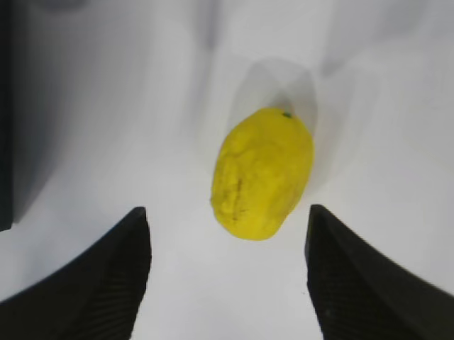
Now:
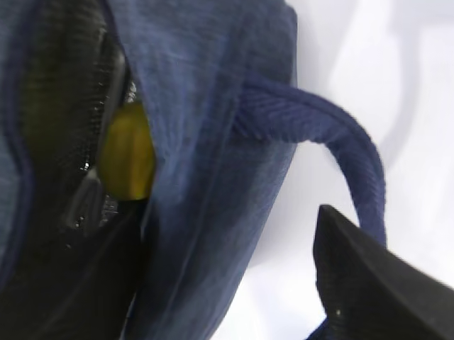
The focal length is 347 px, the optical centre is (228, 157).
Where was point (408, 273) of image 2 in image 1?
on the gripper
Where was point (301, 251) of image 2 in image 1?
[113, 142]
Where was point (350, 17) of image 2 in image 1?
out of view
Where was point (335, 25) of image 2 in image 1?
out of view
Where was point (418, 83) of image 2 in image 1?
out of view
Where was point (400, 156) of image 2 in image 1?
out of view
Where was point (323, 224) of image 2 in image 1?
on the gripper
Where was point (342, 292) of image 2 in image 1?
on the gripper
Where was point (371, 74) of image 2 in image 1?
out of view
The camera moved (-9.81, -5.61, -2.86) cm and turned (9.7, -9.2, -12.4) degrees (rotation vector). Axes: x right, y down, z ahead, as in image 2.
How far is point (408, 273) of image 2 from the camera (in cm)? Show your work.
Same point in image 1: it moves with the camera, so can't triangulate
Depth: about 7.9 cm
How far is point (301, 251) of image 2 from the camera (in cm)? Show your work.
Same point in image 1: (113, 142)
Lens distortion: small
Corrected for the turn = (113, 142) rotated by (-9.7, 9.2, 12.4) degrees = (171, 182)
Shift in x = 171 - 301 = -130 px
Pixels from centre = 171 - 228 = -57 px
Depth = (focal length * move right - pixels from centre * move ahead) / shift = (347 * (-9.81) - (-57) * (-2.86)) / (-130) = (-3404.07 - 163.02) / (-130) = -3567.09 / (-130) = 27.4 cm
